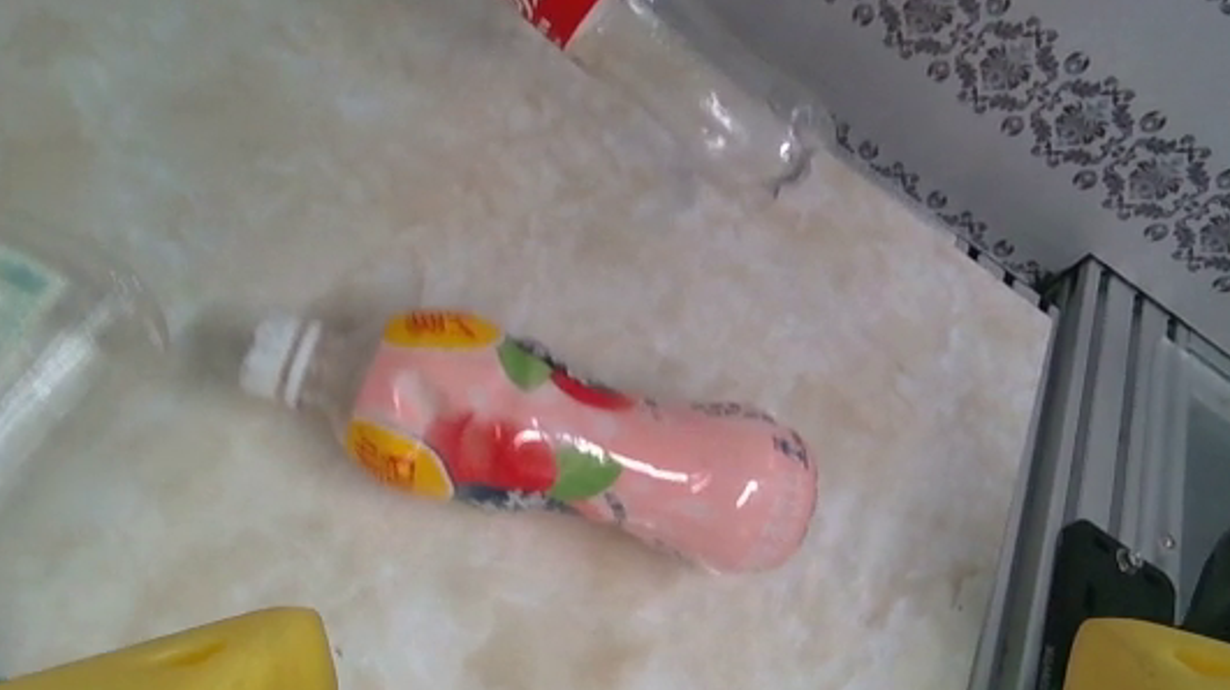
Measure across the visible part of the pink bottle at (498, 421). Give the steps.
Real span ≈ 20.5 cm
Endpoints: (253, 340), (807, 525)
Span in pixels = √((807 − 253)² + (525 − 340)²) = 584 px
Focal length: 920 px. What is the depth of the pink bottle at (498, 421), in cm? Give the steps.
Depth = focal length × real span ÷ span in pixels = 920 × 20.5 ÷ 584 = 32.3 cm
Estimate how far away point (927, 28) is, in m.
0.558
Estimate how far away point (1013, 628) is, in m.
0.431
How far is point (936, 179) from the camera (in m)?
0.625
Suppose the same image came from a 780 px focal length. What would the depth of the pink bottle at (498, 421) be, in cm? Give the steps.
Depth = focal length × real span ÷ span in pixels = 780 × 20.5 ÷ 584 = 27.4 cm
